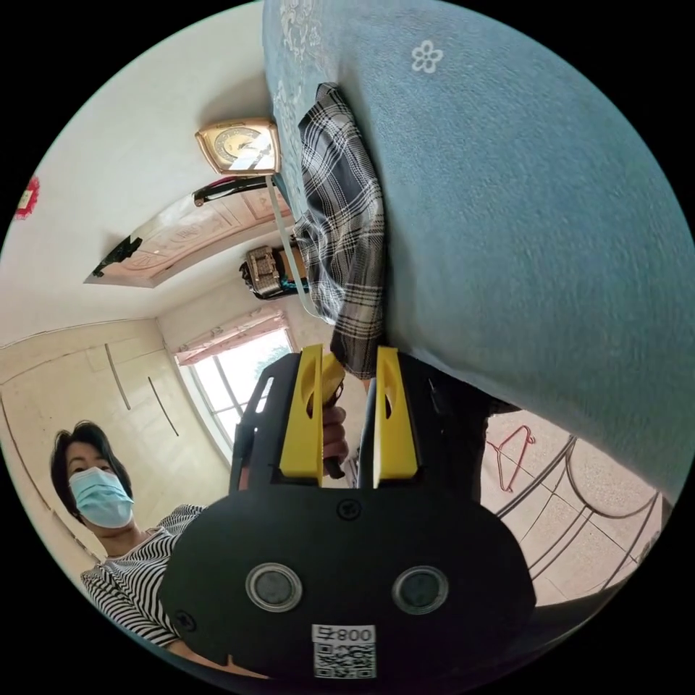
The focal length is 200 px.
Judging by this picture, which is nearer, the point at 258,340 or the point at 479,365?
the point at 479,365

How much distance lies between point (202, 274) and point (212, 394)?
8.198 ft

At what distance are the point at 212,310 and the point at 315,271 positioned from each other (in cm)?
351.9

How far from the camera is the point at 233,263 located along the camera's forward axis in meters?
2.478

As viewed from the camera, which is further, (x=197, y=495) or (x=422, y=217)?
(x=197, y=495)

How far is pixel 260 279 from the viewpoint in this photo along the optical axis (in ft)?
7.695

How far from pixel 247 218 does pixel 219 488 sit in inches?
191.35

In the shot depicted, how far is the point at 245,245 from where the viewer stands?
2096 mm

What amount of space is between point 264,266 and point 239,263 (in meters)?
0.634

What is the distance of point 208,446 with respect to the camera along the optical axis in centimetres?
346.3

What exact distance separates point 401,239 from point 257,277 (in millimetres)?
2655

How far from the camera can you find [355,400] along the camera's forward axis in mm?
3921

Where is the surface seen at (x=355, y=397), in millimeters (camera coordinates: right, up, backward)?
(91, -867, -3909)

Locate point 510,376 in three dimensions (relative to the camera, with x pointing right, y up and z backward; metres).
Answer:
(0.076, -0.011, -0.080)

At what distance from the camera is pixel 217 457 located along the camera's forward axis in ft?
11.841

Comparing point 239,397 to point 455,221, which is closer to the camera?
point 455,221

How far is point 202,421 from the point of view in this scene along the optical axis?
3.488 m

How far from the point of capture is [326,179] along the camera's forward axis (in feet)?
0.654

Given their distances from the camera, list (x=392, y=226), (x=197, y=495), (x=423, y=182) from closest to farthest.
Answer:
(x=423, y=182) < (x=392, y=226) < (x=197, y=495)

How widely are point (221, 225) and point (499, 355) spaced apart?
242.9 cm

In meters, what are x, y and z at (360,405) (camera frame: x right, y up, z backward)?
(0.178, -1.036, -3.941)

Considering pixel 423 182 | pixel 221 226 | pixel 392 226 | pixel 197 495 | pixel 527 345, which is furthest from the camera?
pixel 197 495

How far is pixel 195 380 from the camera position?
3475 millimetres
